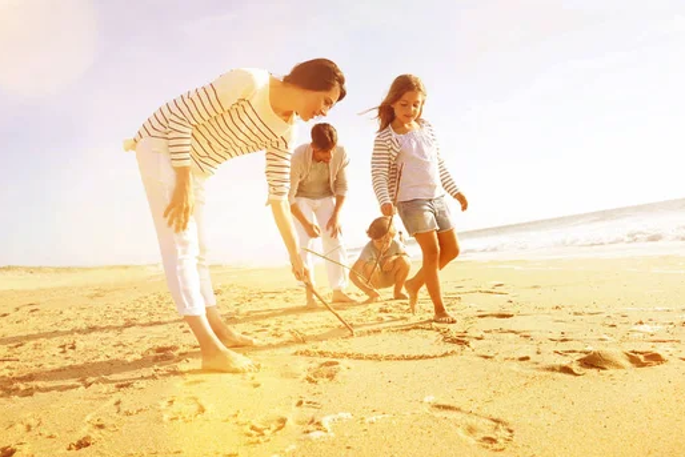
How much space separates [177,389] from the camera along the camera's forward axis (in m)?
2.10

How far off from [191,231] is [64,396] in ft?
3.19

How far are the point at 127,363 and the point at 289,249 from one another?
118 cm

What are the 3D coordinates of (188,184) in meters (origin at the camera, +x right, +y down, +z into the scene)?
(-0.80, -0.23, 2.41)

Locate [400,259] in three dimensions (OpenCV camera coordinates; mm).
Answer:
(648, 342, 5151)

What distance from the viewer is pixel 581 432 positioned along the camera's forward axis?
4.83 feet

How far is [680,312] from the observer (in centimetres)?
310

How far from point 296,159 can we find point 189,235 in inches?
98.4

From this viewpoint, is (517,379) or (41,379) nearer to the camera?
(517,379)

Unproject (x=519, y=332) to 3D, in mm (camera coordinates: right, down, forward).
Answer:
(1123, 661, 2924)

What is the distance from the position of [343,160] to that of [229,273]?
28.6 ft

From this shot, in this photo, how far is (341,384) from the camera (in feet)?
6.81

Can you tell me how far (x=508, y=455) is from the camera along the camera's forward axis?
1361 millimetres

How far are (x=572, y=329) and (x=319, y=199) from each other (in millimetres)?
2888

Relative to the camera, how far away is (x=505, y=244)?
1776 centimetres

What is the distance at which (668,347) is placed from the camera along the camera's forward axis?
2317 millimetres

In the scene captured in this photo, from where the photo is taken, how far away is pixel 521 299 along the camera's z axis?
171 inches

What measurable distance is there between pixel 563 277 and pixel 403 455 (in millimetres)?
4935

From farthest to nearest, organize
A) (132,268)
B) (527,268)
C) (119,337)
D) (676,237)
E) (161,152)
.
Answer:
(132,268) > (676,237) > (527,268) > (119,337) > (161,152)

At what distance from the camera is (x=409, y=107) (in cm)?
371

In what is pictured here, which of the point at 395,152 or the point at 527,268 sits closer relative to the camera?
the point at 395,152

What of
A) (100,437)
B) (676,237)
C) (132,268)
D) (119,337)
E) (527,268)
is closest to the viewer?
(100,437)

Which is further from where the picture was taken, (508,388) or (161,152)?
(161,152)
